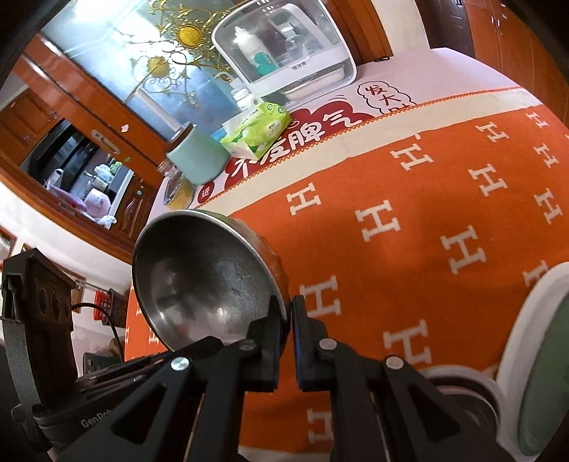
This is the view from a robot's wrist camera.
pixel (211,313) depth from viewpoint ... 6.0 inches.
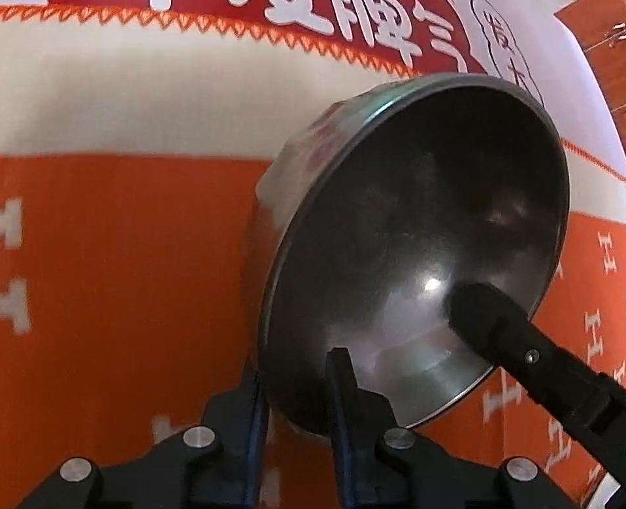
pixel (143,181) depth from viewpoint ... 5.3 inches.
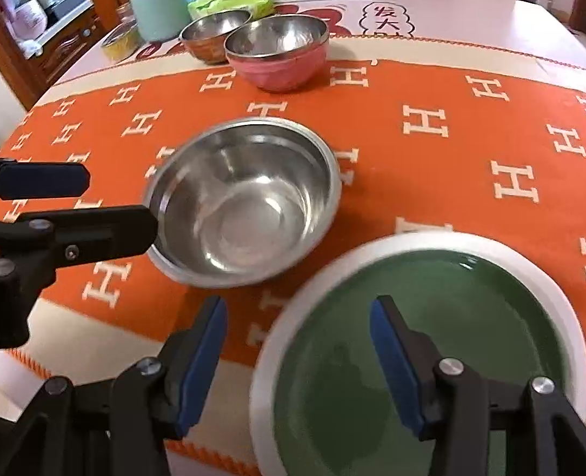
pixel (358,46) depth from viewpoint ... 15.6 inches.
